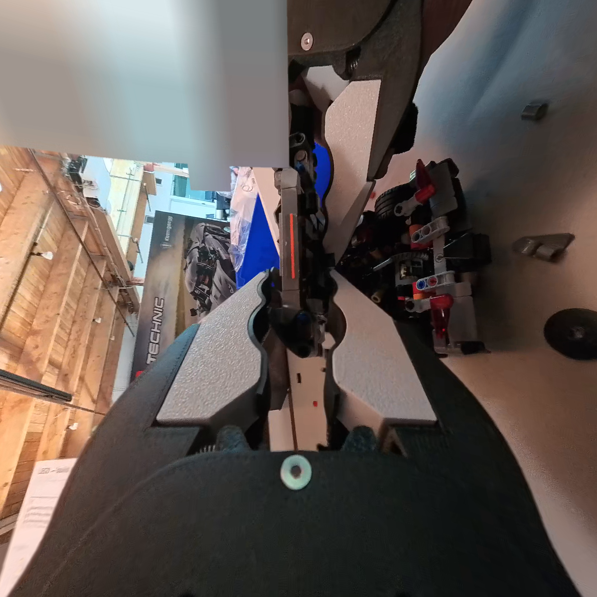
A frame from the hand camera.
What's the range from the camera to the point at (520, 127)?
Answer:
around 145 millimetres
Determine whether the point at (331, 50) is located at a distance greater than 50 millimetres from the camera. Answer yes or no.
Answer:
yes
How far is the point at (29, 596) from me, looking through this camera?
Answer:
around 38 millimetres
closer one? the point at (591, 469) / the point at (457, 125)
Answer:
the point at (591, 469)
distance from camera to the point at (23, 338)?
Answer:
around 3544 millimetres
Checking: how far is the point at (565, 33) from my camera right now?
Answer:
around 129 millimetres
